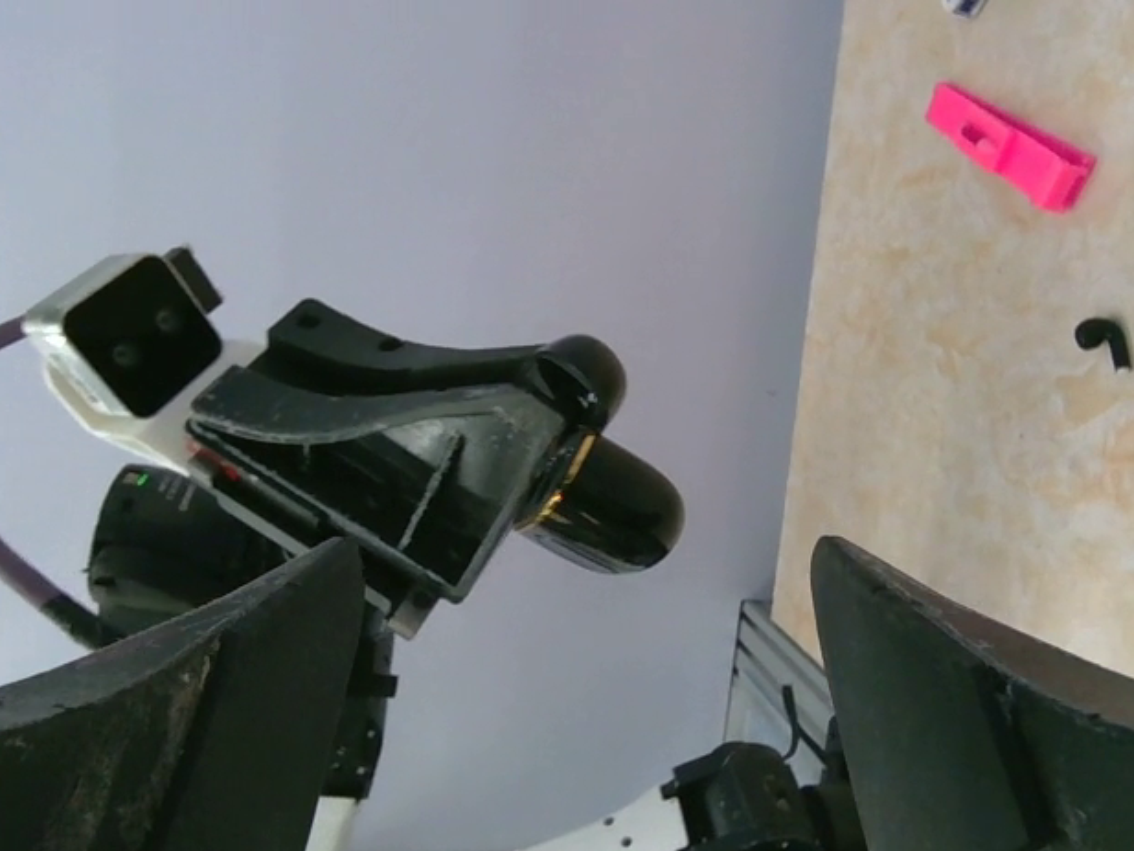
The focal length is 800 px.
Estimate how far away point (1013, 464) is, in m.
0.44
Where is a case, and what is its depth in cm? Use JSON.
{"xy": [611, 504], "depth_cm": 16.5}
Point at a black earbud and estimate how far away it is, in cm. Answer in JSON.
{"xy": [1090, 333], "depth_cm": 37.7}
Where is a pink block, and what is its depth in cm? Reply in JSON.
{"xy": [1013, 144], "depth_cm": 43.5}
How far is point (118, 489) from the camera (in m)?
0.30
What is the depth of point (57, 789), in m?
0.06
